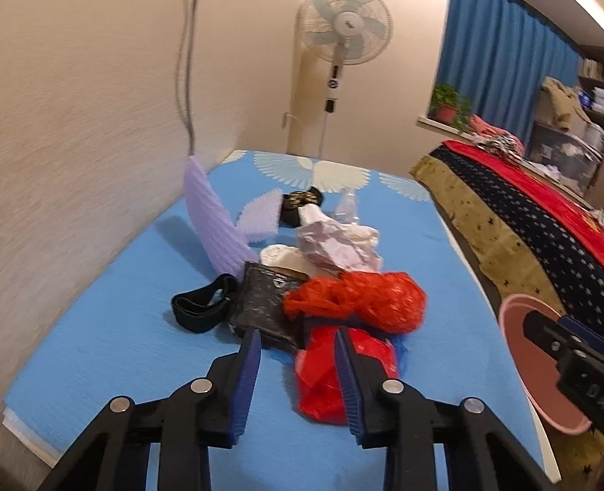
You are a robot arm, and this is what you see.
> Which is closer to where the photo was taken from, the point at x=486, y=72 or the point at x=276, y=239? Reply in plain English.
The point at x=276, y=239 is nearer the lens.
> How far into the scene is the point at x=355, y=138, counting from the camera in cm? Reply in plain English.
The point at x=355, y=138 sits about 154.4 cm away.
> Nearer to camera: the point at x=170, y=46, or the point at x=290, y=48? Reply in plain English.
The point at x=170, y=46 is in front.
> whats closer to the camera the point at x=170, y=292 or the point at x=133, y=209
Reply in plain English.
The point at x=170, y=292, I think.
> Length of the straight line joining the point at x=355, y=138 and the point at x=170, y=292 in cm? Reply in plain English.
About 153.5 cm.
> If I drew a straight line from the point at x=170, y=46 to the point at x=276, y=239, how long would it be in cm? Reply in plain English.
Approximately 30.7 cm.
